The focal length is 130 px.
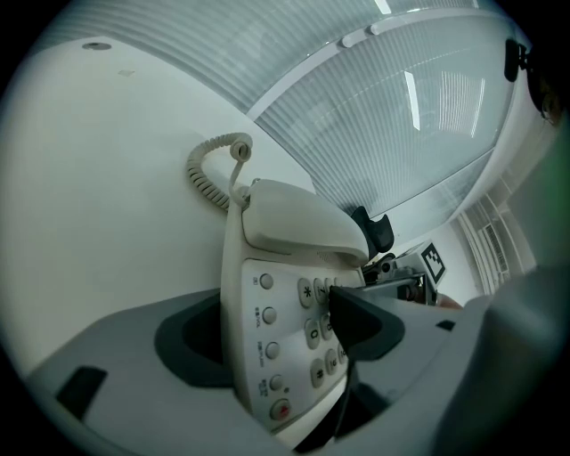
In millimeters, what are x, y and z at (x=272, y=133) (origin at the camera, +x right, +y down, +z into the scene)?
(-45, -312, 393)

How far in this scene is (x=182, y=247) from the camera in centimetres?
9.6

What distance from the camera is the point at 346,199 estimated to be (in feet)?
2.500

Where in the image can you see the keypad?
(313, 334)

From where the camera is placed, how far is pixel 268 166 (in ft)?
0.870

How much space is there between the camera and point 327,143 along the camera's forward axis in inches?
17.47

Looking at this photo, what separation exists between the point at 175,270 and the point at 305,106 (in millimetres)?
489

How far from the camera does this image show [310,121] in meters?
0.369

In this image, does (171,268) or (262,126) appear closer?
(171,268)

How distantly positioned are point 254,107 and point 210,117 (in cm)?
18.8

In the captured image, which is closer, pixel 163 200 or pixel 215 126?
pixel 163 200

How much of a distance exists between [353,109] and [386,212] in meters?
0.917

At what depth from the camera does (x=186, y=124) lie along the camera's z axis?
13.5 cm

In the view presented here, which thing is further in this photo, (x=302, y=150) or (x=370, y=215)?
(x=370, y=215)

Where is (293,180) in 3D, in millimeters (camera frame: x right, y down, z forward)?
(20, -121, 339)

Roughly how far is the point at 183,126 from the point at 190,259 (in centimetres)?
17.6

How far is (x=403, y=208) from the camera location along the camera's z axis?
0.933 meters

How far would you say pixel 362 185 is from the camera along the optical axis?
662 millimetres
